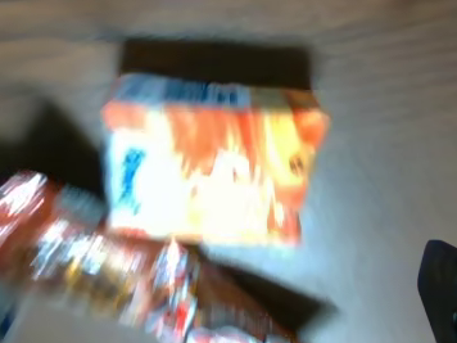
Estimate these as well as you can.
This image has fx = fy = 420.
**Euclidean distance, fingertips → the packet located at (x=141, y=281)? Roughly is fine. Tell me briefly.**
Around 73 mm to the packet located at (x=141, y=281).

